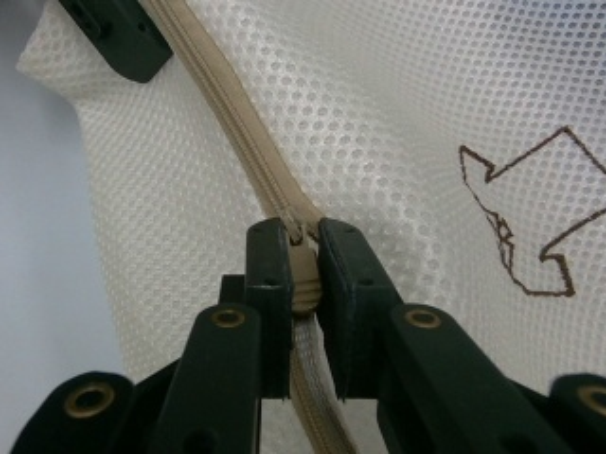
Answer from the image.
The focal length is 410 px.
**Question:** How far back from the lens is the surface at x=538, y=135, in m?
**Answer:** 0.167 meters.

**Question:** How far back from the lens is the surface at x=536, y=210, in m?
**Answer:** 0.161 meters.

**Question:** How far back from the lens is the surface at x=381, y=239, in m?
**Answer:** 0.094 meters.

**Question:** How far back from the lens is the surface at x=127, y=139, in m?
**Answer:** 0.131 meters.

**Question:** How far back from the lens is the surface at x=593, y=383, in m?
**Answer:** 0.059 meters.

